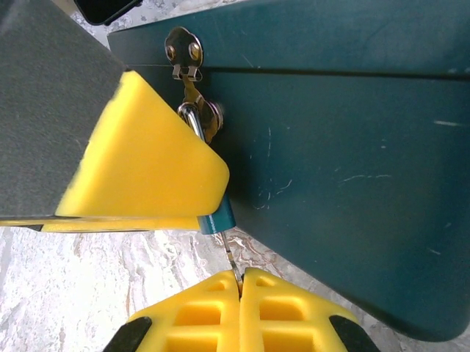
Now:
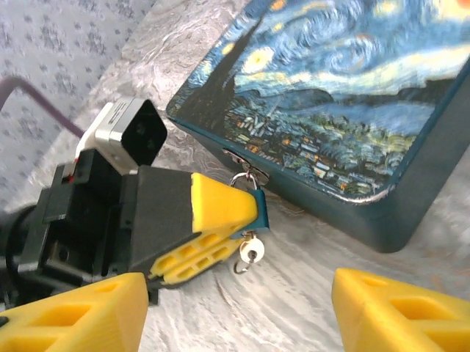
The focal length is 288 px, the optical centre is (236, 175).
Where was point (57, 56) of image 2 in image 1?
hidden
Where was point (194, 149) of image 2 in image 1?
hidden
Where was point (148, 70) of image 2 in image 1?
hidden
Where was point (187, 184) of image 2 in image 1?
moved
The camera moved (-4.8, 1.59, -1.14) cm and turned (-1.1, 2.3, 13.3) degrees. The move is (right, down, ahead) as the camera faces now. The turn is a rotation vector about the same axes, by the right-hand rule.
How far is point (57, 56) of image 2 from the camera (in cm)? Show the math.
In image 1: hidden, so can't triangulate
Estimated depth ≈ 56.7 cm
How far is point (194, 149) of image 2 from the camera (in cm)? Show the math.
In image 1: hidden, so can't triangulate
Estimated depth ≈ 29.9 cm
